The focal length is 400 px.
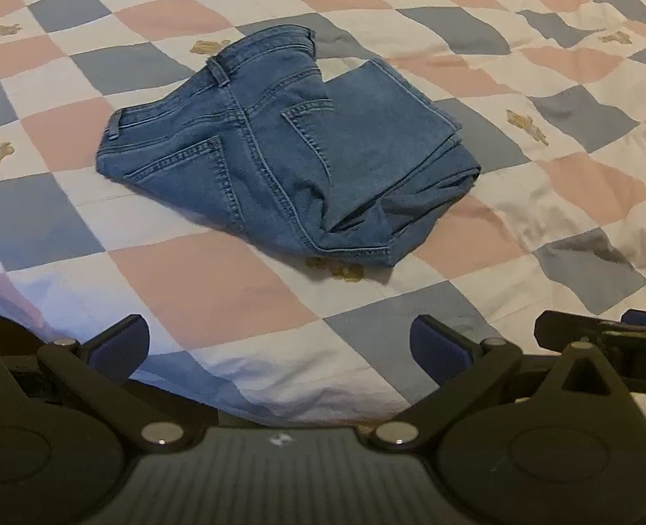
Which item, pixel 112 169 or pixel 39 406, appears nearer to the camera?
pixel 39 406

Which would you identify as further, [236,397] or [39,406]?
[236,397]

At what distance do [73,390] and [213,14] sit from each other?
612 mm

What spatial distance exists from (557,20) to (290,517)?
0.929 metres

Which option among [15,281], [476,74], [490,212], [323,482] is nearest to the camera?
[323,482]

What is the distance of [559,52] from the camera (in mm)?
587

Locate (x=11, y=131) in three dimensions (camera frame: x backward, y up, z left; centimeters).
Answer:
(-39.8, 16.7, 41.1)

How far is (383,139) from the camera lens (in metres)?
0.445

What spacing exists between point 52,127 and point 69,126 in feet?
0.086

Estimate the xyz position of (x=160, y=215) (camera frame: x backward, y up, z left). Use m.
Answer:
(-0.391, 0.047, 0.167)

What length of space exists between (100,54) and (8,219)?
282 mm

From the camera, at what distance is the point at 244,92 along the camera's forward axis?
0.404 m

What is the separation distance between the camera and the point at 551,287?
1.398 feet

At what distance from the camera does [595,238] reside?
1.478ft

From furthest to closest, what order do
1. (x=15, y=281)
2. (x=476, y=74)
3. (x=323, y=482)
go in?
(x=476, y=74) > (x=15, y=281) > (x=323, y=482)

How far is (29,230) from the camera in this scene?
1.173ft

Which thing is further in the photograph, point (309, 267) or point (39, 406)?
point (309, 267)

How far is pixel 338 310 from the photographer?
15.08 inches

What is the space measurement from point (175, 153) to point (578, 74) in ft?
2.264

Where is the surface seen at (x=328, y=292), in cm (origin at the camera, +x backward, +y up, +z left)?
(-38.7, -2.9, -0.5)

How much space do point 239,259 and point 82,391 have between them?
0.321 meters

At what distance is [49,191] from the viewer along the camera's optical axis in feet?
1.237

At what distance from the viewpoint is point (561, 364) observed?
8.1 cm
